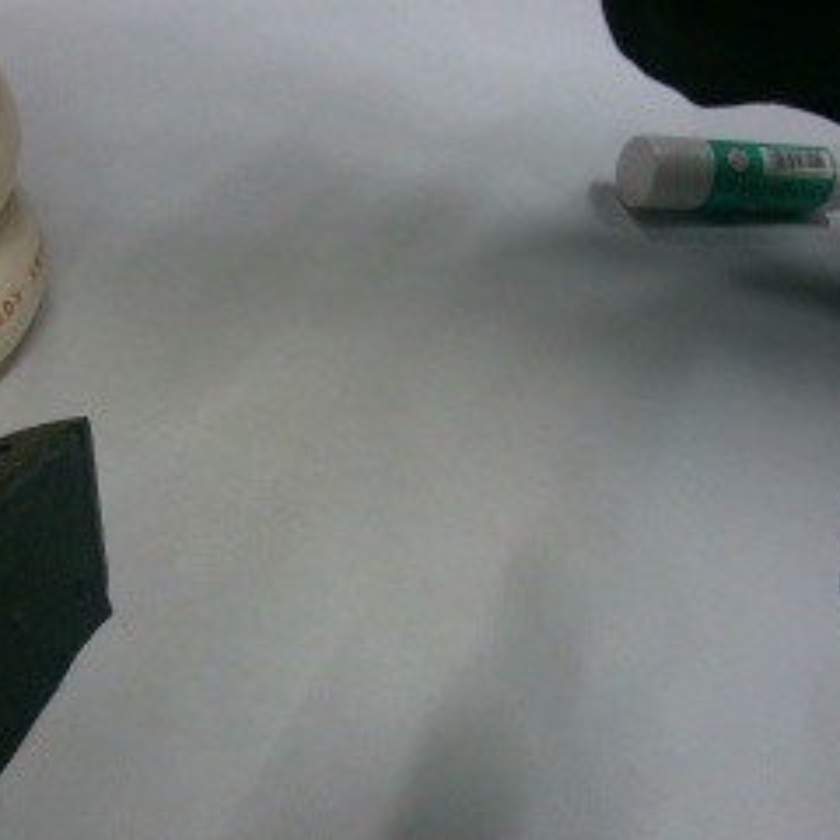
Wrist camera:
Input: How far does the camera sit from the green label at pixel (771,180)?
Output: about 281 mm
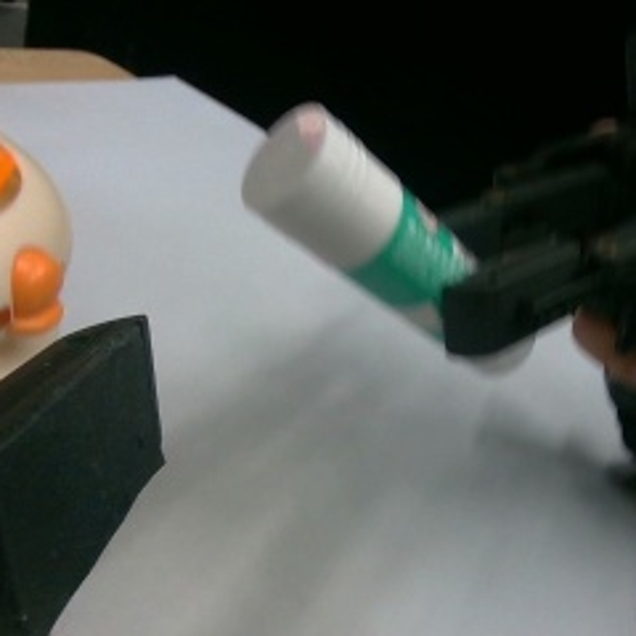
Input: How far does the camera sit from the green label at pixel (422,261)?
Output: about 136 mm
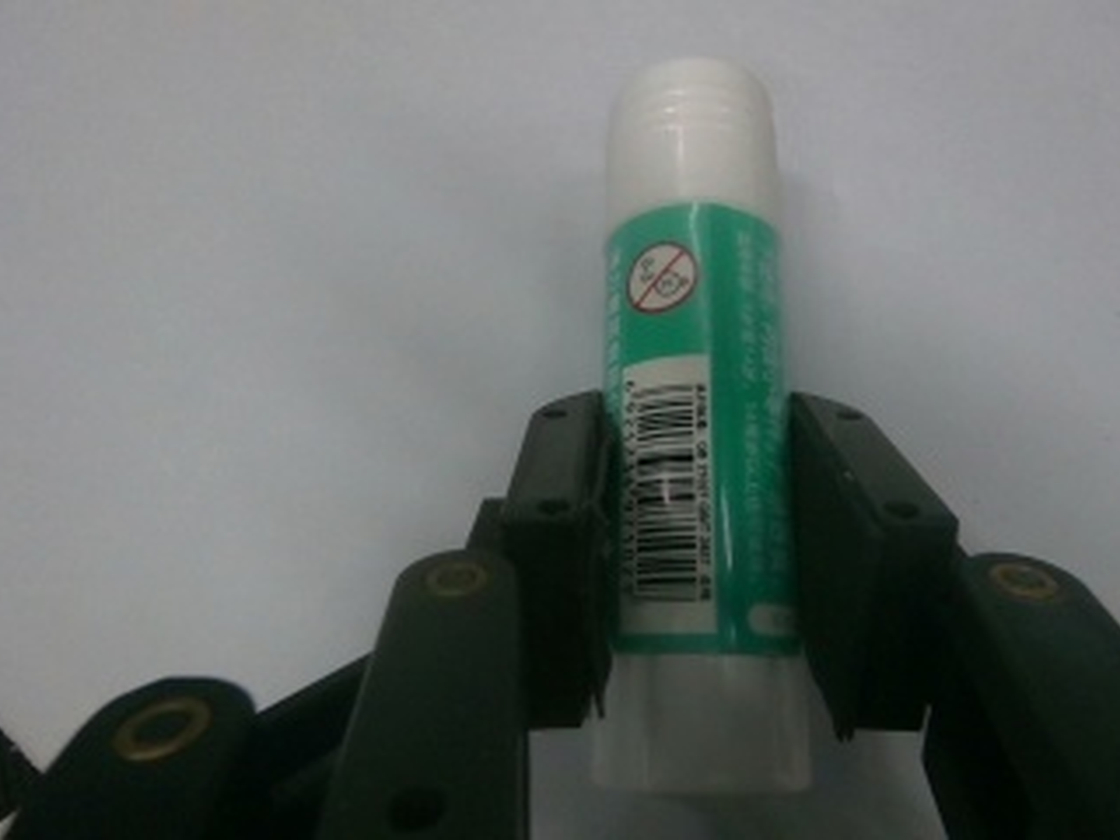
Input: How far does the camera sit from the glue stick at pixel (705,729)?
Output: about 71 mm
